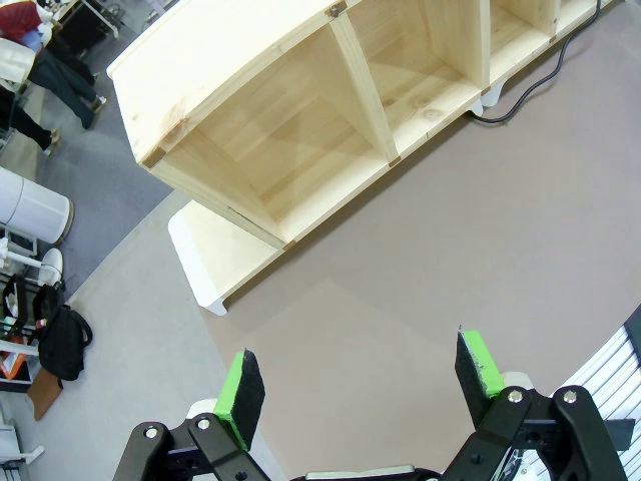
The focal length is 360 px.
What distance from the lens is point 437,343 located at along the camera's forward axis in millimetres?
471

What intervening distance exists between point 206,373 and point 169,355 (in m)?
0.23

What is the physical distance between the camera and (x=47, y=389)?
182.2 cm

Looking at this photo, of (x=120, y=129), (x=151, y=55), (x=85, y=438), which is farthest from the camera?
(x=120, y=129)

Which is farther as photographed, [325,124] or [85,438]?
[85,438]

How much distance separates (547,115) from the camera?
49.1 cm

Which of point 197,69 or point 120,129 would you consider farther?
point 120,129

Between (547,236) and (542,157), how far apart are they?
12.9cm

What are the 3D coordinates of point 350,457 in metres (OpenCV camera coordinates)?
(0.043, 0.308, 0.467)

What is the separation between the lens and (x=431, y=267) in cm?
50.2

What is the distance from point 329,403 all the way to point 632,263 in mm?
503

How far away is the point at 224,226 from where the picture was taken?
58.0cm

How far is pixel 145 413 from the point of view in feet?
5.05

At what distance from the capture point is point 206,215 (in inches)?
23.52

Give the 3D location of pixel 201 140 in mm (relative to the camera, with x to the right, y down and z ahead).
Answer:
(-158, -140, 453)

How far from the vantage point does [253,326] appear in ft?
1.88

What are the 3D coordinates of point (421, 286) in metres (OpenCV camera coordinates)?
(0.143, 0.057, 0.500)

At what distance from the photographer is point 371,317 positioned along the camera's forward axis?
1.684 feet

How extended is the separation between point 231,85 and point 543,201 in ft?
1.48

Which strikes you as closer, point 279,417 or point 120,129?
point 279,417

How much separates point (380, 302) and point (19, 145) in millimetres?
4675

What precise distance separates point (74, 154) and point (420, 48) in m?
2.89

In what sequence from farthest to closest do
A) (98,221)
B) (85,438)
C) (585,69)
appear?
(98,221) > (85,438) > (585,69)
